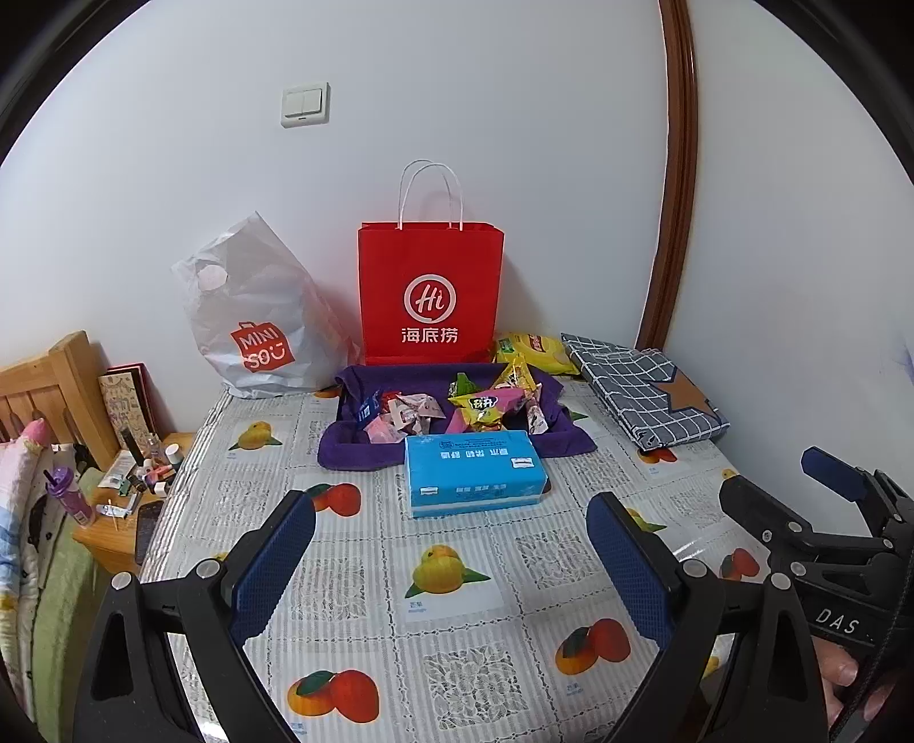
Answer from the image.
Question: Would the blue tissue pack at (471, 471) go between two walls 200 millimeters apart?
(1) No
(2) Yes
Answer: 2

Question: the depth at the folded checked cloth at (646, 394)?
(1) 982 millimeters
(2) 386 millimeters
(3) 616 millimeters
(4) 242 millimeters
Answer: 3

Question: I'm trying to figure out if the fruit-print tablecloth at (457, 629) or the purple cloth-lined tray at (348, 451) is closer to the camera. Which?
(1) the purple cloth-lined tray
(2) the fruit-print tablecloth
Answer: 2

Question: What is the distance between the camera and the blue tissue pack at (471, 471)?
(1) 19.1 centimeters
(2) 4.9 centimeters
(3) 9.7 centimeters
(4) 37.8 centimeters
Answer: 4

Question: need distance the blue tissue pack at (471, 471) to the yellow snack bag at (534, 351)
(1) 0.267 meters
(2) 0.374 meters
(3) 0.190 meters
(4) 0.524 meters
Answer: 2

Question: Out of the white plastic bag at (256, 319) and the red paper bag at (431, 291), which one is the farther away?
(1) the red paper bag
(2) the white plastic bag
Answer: 1

